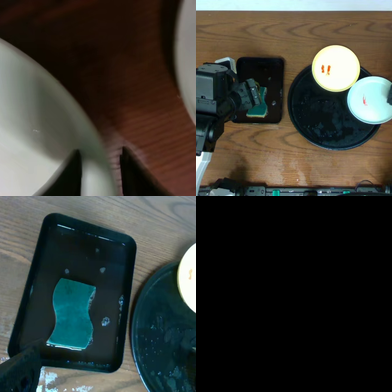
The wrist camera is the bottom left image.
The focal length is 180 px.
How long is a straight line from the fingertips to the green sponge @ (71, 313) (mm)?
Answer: approx 236 mm
